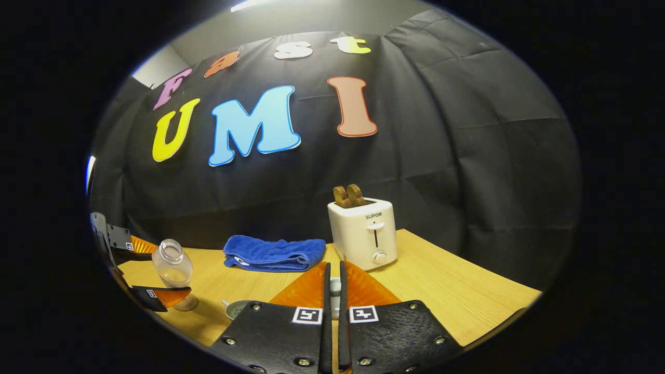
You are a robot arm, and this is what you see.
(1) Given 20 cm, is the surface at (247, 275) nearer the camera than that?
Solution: no
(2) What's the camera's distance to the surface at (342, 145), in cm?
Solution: 55.8
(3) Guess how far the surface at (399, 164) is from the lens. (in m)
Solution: 0.583
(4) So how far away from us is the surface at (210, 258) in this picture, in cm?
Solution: 42.4
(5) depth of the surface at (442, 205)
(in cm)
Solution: 50.1
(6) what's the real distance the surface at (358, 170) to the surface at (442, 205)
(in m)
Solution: 0.346
